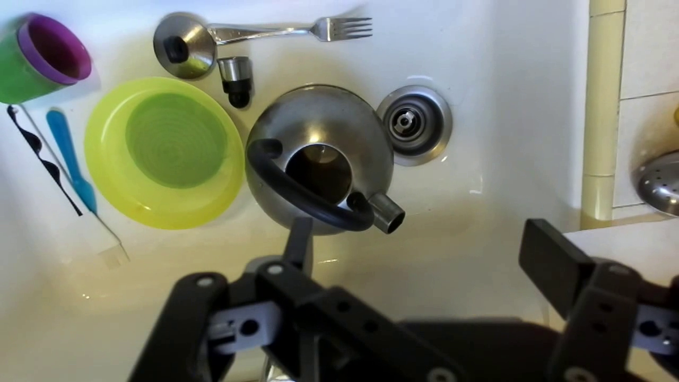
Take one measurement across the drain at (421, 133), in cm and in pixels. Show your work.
Actual size ≈ 10.9 cm
Endpoints: (405, 86), (431, 159)
Size in pixels = √((431 - 405)² + (159 - 86)²) = 77 px
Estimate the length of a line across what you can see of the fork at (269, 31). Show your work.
Actual size ≈ 20.3 cm
Endpoints: (209, 33), (371, 28)
Size in pixels = √((371 - 209)² + (33 - 28)²) = 162 px
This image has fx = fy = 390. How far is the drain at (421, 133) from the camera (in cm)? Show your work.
Depth = focal length × actual size / size in pixels = 390 × 10.9 / 77 = 55.2 cm
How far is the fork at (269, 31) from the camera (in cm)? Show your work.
Depth = focal length × actual size / size in pixels = 390 × 20.3 / 162 = 48.9 cm
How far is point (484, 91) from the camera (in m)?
0.53
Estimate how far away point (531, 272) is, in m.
0.15
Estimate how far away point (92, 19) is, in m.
0.48
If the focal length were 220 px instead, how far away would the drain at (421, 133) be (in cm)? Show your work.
Depth = focal length × actual size / size in pixels = 220 × 10.9 / 77 = 31.1 cm
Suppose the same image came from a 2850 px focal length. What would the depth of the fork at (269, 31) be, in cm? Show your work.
Depth = focal length × actual size / size in pixels = 2850 × 20.3 / 162 = 357.1 cm
